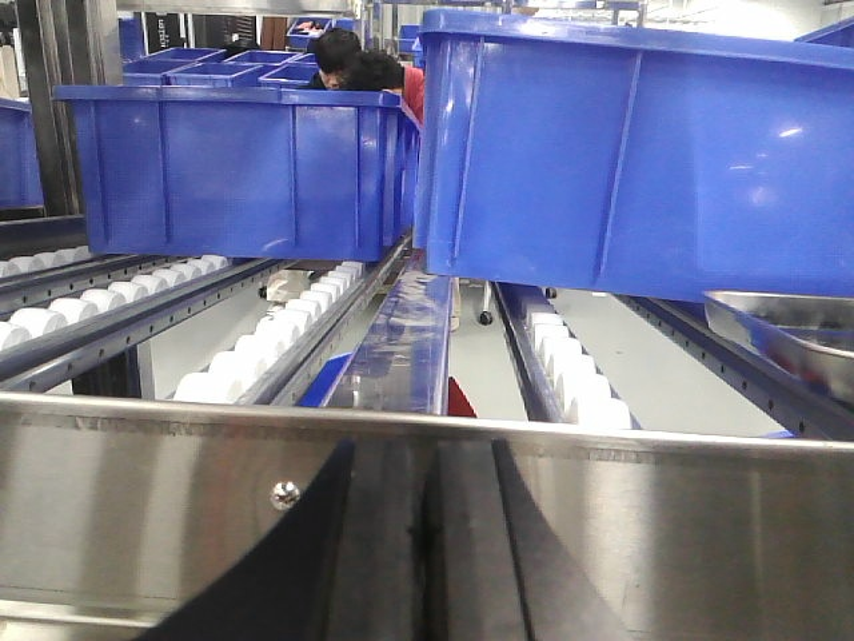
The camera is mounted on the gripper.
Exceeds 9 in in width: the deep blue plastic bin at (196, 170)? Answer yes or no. no
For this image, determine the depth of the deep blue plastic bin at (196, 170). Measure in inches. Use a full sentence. The deep blue plastic bin at (196, 170) has a depth from the camera of 26.7 in.
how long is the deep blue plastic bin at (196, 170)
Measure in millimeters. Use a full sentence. Measured end to end, the deep blue plastic bin at (196, 170) is approximately 323 mm.
